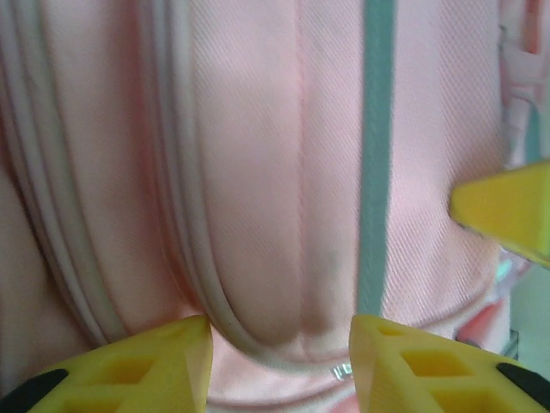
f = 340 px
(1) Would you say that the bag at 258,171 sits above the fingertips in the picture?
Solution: yes
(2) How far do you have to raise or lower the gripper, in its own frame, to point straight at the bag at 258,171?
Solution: up 41 mm
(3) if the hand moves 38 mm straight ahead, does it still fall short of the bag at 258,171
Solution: no
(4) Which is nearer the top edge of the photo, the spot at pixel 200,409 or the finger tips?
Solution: the finger tips
